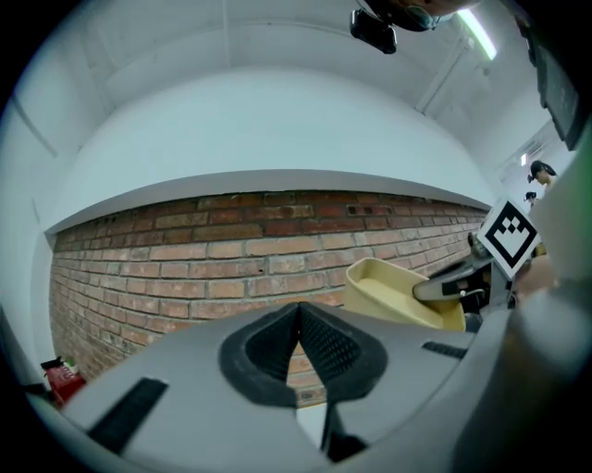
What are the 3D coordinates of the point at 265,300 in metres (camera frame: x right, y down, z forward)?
(-0.087, 0.180, 0.359)

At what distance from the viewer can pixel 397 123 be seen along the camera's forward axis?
1.665 ft

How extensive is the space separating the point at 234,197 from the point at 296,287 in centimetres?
36.2

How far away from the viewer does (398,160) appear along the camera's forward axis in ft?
1.411

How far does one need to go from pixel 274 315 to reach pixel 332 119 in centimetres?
63.9

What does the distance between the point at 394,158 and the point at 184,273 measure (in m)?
0.829

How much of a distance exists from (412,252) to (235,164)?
69.2 centimetres

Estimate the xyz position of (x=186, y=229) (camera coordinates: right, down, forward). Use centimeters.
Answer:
(-36.8, -2.0, 39.5)

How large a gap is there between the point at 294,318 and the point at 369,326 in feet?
0.178

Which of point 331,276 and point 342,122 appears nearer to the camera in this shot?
point 331,276

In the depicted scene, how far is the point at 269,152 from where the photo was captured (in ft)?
1.132

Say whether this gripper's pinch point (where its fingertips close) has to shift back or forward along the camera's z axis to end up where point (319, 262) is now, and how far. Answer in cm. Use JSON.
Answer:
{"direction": "forward", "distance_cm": 30.4}

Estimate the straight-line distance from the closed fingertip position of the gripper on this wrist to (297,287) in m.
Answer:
0.288

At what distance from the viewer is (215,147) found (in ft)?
1.093

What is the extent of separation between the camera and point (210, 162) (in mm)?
314

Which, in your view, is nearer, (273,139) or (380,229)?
(273,139)

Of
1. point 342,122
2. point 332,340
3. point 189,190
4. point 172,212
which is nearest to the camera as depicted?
point 332,340

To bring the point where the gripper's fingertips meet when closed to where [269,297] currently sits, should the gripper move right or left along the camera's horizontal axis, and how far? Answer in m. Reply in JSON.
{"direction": "left", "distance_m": 0.083}

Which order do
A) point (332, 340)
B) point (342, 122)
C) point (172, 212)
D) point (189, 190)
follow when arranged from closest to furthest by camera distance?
point (332, 340)
point (189, 190)
point (172, 212)
point (342, 122)

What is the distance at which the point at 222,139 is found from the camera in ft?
1.134

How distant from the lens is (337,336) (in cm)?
6.6

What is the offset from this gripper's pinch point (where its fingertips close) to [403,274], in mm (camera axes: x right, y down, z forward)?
(169, 12, 83)

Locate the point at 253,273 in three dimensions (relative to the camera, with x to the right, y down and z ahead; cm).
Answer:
(-12.2, 10.9, 38.0)

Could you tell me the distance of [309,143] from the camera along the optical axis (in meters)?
0.378

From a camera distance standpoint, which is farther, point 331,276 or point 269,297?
point 331,276

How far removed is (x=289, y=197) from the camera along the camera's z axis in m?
0.478

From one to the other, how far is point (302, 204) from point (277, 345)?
43.8 centimetres
